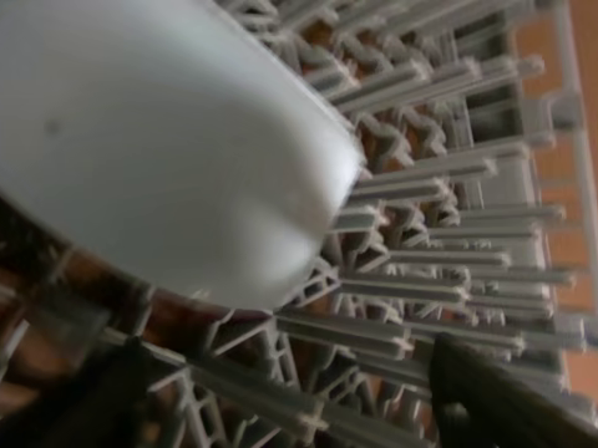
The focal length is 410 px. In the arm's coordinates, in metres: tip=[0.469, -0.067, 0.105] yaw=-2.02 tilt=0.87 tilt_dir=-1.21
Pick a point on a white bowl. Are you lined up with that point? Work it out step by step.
White bowl: at (135, 138)
Spot straight below the gripper: (135, 332)
Gap right in the picture ~ -0.037 m
Gap up in the picture ~ 0.049 m
Picture right, in the arm's axes = (cos(yaw), sin(yaw)) = (cos(-2.02), sin(-2.02)) = (-0.434, -0.901)
Picture up, in the arm's axes = (-sin(yaw), cos(yaw)) = (0.901, -0.434)
Move = gap right * picture right + gap up * picture up = -0.037 * (-0.434, -0.901) + 0.049 * (0.901, -0.434) = (0.060, 0.012) m
New position = tip + move = (0.469, -0.067) + (0.060, 0.012) = (0.529, -0.055) m
Length of the move = sqrt(0.060**2 + 0.012**2) = 0.061 m
Lined up (within 0.02 m)? 0.061 >= 0.02, so no
